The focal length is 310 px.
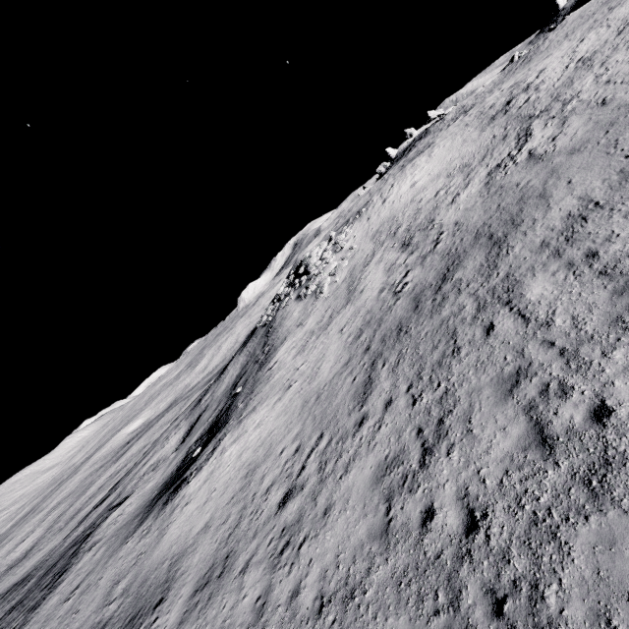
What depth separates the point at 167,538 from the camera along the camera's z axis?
585 inches

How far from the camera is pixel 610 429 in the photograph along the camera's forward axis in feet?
19.3

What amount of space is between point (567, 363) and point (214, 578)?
12.6 m

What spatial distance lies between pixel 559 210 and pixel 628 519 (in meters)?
10.7

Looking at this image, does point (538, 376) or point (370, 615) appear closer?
point (370, 615)

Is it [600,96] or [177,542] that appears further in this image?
[600,96]

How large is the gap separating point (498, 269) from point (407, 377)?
5.39 m

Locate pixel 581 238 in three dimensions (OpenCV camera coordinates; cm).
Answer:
(842, -240, 993)

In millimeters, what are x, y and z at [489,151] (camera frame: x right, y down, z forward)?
(11618, -10772, 20828)

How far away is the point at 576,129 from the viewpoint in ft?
48.7

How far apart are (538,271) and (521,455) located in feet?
21.0

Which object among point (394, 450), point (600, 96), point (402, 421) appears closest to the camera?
point (394, 450)

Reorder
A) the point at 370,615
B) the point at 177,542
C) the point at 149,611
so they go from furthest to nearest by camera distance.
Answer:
the point at 177,542 > the point at 149,611 > the point at 370,615

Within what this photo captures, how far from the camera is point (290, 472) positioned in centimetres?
1227

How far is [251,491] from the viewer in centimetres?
1310

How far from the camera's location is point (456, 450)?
7.80 metres

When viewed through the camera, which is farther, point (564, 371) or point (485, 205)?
point (485, 205)

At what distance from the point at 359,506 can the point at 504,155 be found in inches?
808

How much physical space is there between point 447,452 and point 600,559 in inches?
133

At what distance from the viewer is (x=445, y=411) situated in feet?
29.4

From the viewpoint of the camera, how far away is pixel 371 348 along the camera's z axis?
1461 centimetres

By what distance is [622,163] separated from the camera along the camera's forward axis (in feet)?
35.8

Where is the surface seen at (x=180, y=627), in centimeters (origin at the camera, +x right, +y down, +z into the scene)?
(-423, 988, 992)
